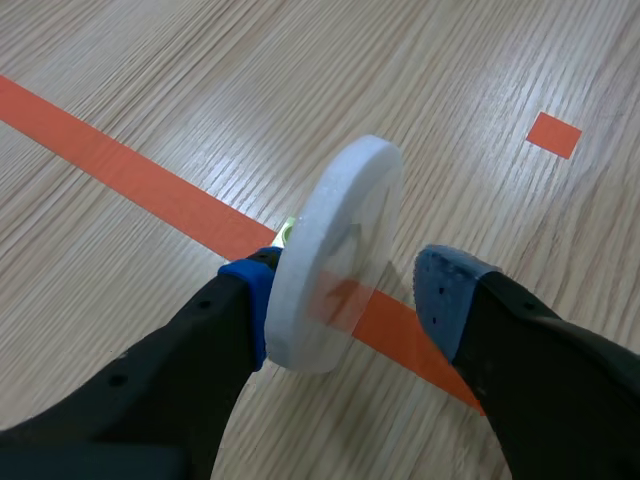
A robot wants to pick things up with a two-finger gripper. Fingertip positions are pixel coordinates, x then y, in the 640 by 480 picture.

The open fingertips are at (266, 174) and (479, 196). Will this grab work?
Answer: Yes

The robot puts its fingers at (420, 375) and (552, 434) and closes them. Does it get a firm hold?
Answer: No

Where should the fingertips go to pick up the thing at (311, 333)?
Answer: [[281, 230], [390, 281]]

